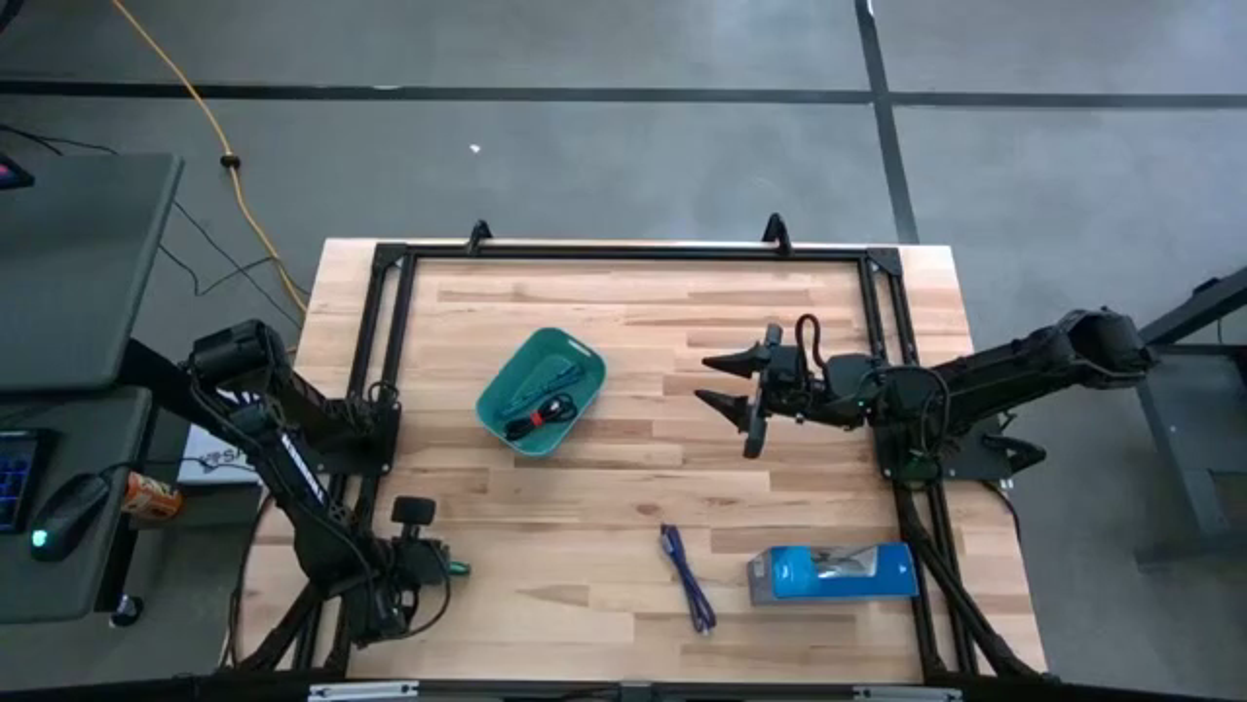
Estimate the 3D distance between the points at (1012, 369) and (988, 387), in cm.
3.7
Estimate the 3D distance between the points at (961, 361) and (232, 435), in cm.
82.2
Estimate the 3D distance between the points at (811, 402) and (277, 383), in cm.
62.1
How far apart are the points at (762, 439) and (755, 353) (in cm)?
12.2
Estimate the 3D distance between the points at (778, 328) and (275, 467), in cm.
62.4
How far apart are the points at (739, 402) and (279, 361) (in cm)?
53.9
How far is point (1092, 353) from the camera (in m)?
0.726
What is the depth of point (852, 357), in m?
0.721
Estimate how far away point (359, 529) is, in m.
0.728
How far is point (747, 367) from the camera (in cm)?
84.1
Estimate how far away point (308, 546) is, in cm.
69.8
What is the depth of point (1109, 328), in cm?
71.5
